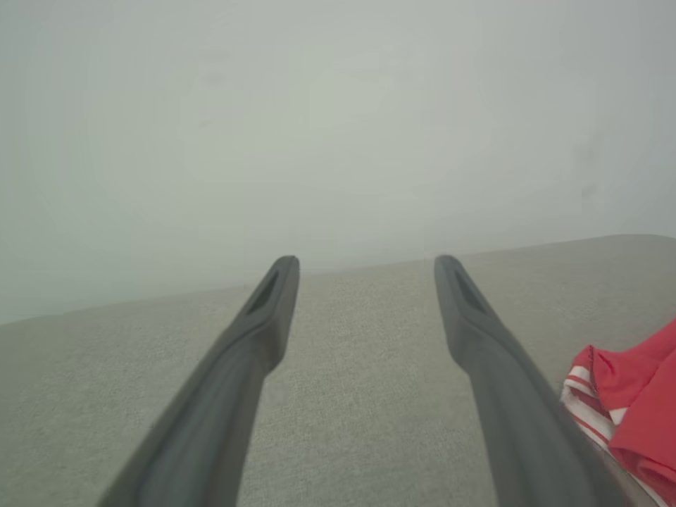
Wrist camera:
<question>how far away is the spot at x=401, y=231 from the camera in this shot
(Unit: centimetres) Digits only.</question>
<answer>68.4</answer>
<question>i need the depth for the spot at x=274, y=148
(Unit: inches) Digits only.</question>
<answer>22.7</answer>
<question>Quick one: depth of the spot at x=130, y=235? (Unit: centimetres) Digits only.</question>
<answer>60.5</answer>
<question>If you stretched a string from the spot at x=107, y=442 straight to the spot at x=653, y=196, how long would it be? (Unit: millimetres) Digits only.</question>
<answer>1116</answer>
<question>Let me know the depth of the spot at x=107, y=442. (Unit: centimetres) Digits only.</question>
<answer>25.9</answer>
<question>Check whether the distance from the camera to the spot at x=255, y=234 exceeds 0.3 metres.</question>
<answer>yes</answer>
